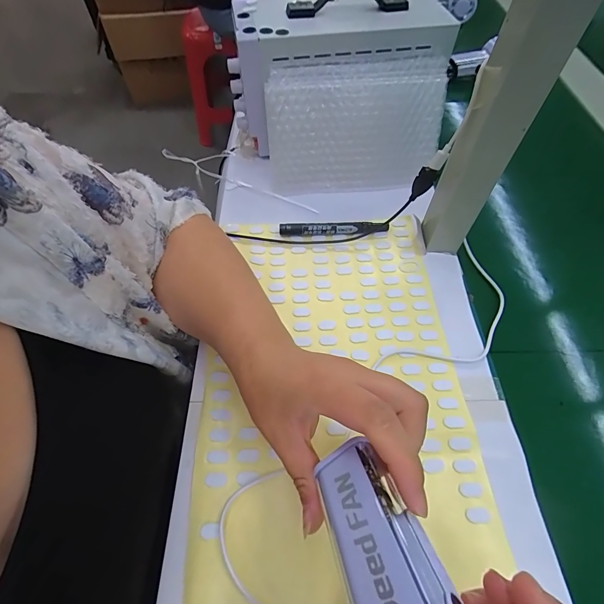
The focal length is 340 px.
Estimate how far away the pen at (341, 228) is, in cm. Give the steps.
Edge pixels: (279, 230), (389, 228)
True size across the line of sight: about 13.2 cm
Apparent size = sqrt((389 - 279)^2 + (230 - 228)^2) = 110 px
Depth = focal length * true size / apparent size = 340 * 13.2 / 110 = 40.8 cm
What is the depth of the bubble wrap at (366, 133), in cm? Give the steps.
Edge pixels: (266, 123), (441, 123)
True size across the line of sight: about 22.0 cm
Apparent size = 441 - 266 = 175 px
Depth = focal length * true size / apparent size = 340 * 22.0 / 175 = 42.7 cm
